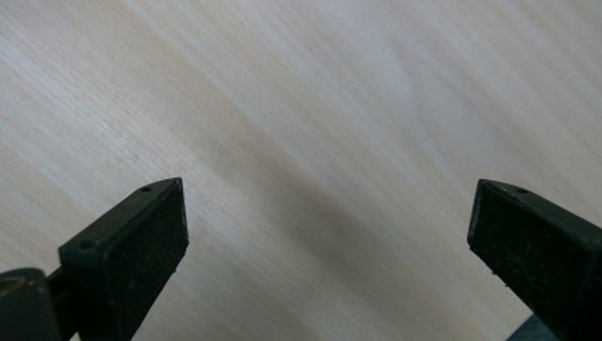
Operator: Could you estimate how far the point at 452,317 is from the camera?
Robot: 15.8 cm.
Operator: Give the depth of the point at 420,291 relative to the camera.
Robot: 15.5 cm or so.
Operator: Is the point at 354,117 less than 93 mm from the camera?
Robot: No.
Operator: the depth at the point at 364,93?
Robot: I'd say 13.9 cm.
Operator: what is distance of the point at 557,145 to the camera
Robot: Somewhere near 14.8 cm.
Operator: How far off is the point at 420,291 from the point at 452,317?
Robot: Just about 2.3 cm.
